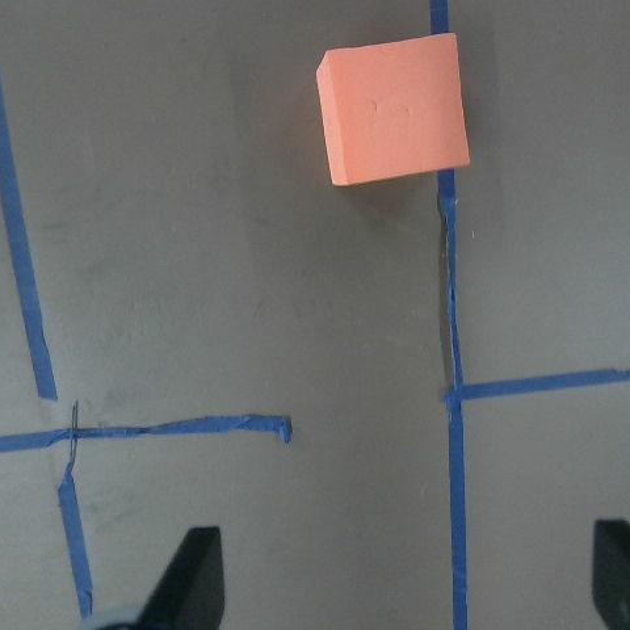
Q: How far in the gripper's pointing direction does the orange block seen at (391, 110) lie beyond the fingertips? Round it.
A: 13 centimetres ahead.
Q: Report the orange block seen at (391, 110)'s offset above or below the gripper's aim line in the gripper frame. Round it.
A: Shift 14 centimetres up to line up.
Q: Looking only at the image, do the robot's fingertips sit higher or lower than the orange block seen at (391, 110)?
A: The robot's fingertips are lower in the image.
